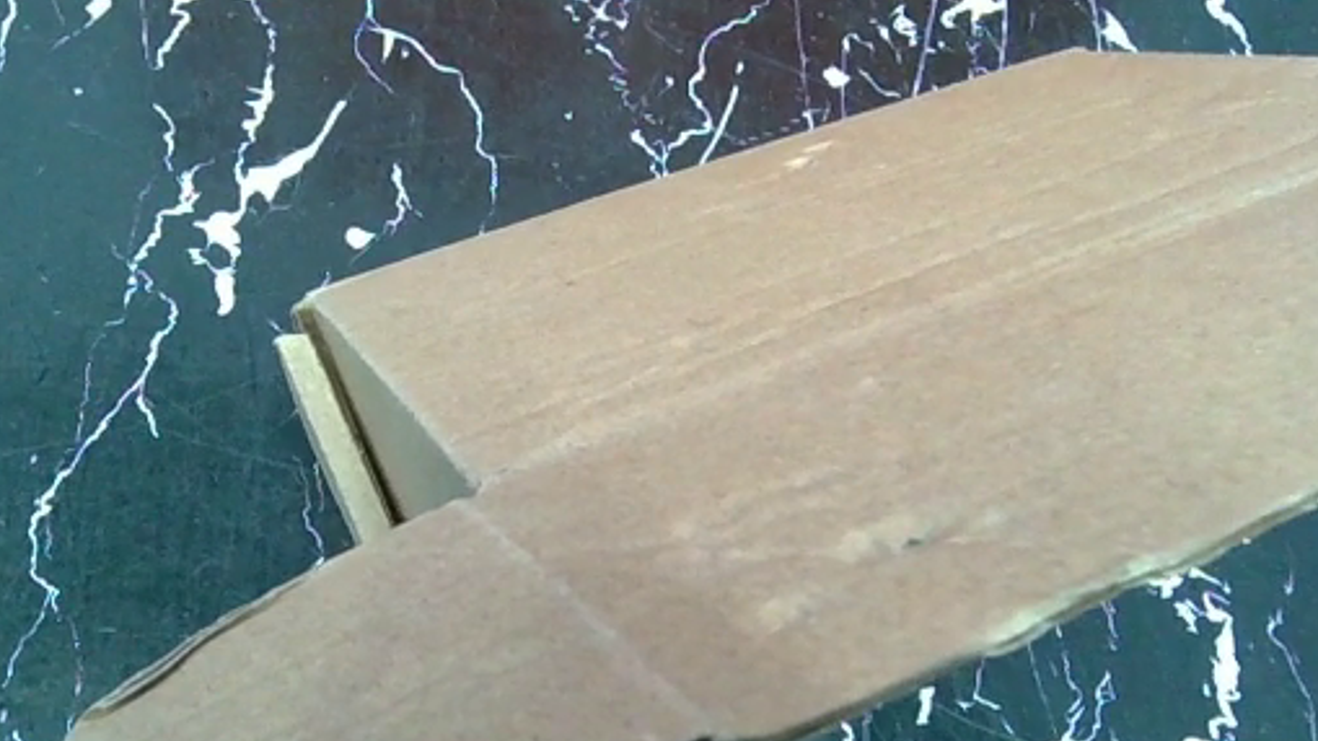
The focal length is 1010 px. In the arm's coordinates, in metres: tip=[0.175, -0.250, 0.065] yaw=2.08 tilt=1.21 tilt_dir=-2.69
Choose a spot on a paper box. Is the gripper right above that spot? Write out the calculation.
Paper box: at (757, 439)
Where the gripper would land: (521, 645)
Offset right in the picture: about 0.014 m
Offset up in the picture: about 0.007 m
Picture right, in the arm's axes = (cos(yaw), sin(yaw)) = (cos(2.08), sin(2.08)) = (-0.487, 0.873)
Picture up, in the arm's axes = (-sin(yaw), cos(yaw)) = (-0.873, -0.487)
Move = offset right * picture right + offset up * picture up = 0.014 * (-0.487, 0.873) + 0.007 * (-0.873, -0.487) = (-0.013, 0.009) m
New position = tip + move = (0.175, -0.250) + (-0.013, 0.009) = (0.162, -0.241) m
Length of the move = sqrt((-0.013)^2 + 0.009^2) = 0.016 m
Lined up (within 0.02 m)? 0.016 < 0.02, so yes
